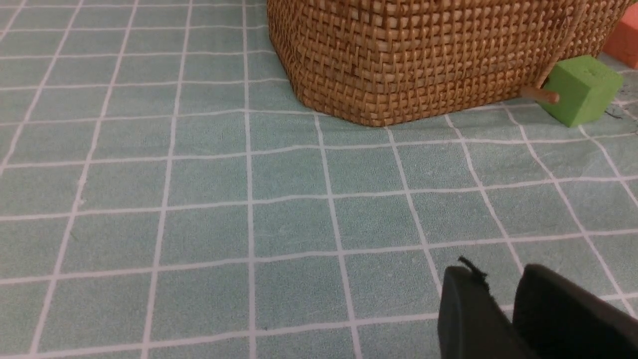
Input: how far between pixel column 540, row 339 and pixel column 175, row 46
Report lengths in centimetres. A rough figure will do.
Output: I'd say 34cm.
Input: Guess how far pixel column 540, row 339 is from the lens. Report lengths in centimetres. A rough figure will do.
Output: 10cm.
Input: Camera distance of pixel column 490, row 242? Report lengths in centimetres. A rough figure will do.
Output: I'd estimate 25cm.
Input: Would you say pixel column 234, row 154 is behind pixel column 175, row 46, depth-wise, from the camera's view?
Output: No.
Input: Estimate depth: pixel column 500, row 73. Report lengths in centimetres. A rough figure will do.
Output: Approximately 31cm.
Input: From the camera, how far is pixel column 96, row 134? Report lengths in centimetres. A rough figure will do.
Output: Approximately 29cm.
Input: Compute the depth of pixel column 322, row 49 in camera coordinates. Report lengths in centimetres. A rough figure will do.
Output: Its depth is about 28cm.
